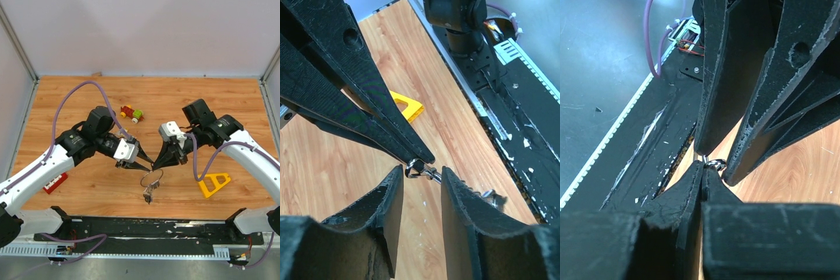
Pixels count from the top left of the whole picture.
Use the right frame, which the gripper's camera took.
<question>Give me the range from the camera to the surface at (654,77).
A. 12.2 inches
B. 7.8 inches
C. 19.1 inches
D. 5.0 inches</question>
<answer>C</answer>
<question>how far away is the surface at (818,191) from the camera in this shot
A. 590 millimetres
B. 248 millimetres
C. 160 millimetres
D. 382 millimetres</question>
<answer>D</answer>
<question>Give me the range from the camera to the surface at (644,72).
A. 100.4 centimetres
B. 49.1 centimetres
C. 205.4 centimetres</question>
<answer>B</answer>
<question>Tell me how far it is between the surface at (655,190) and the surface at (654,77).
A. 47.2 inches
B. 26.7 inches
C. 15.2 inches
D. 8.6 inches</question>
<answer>D</answer>
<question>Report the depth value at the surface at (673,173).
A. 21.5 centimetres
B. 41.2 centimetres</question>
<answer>B</answer>
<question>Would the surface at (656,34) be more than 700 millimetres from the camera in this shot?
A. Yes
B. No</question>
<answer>B</answer>
